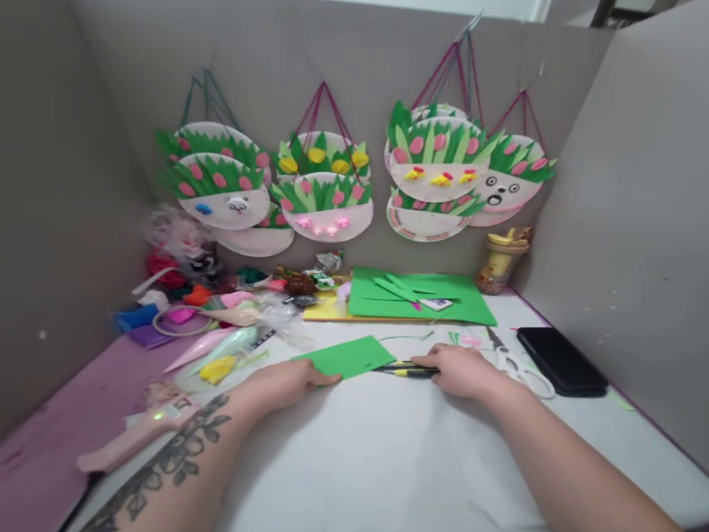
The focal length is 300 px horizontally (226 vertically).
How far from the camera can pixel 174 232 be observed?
0.634m

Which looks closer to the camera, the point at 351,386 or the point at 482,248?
the point at 351,386

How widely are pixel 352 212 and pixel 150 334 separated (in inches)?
17.56

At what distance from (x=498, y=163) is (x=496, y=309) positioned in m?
0.389

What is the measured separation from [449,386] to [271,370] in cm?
22.2

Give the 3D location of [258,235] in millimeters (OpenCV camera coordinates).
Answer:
(-201, -84, 684)

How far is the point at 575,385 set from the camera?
40.5cm

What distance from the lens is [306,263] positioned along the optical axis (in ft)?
2.362

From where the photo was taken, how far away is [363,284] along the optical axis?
663mm

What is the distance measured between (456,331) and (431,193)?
344mm

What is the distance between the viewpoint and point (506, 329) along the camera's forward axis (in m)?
0.553

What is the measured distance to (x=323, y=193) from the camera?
0.598 metres

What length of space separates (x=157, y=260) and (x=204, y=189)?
0.196 m

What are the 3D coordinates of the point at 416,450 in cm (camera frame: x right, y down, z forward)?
(6.9, 27.6, 31.4)

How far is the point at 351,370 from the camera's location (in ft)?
1.486

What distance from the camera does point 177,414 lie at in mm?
361

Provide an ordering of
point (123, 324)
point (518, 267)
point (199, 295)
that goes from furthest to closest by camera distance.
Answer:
point (518, 267), point (199, 295), point (123, 324)

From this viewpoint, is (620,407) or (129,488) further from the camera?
(620,407)

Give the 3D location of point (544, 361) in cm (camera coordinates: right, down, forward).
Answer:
(30.6, 20.5, 44.8)

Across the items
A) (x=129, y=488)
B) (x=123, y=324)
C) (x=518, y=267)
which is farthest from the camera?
(x=518, y=267)

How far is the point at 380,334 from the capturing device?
0.536 metres

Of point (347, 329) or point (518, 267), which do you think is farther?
point (518, 267)

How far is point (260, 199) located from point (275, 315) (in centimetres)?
28.1
